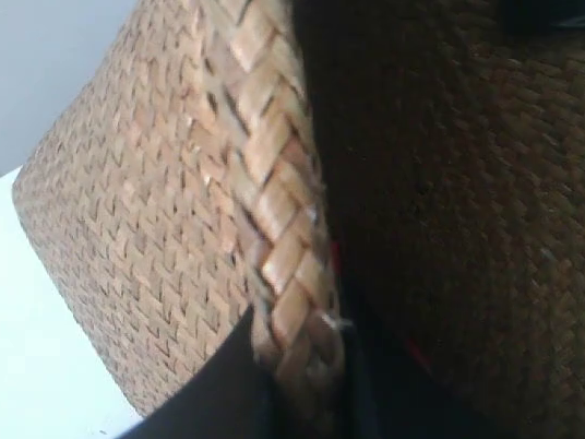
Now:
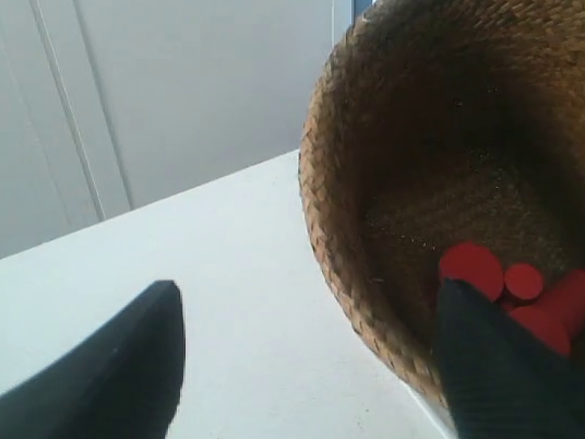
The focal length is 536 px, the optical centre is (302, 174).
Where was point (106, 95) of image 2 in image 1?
out of view
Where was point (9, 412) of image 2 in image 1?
on the gripper
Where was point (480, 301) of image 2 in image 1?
on the gripper
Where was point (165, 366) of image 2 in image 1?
on the gripper
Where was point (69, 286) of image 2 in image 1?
out of view
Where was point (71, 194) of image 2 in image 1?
out of view
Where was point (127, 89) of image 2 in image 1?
out of view
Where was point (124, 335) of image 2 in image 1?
on the gripper
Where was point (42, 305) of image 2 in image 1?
out of view
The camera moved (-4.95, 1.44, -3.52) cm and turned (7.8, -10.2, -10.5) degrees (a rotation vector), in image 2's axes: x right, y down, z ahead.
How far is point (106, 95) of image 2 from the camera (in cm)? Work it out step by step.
Match in image 1: out of view, so can't triangulate
Estimated depth ≈ 97.1 cm
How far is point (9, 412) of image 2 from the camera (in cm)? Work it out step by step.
Match in image 1: it moves with the camera, so can't triangulate
Estimated depth ≈ 6.9 cm
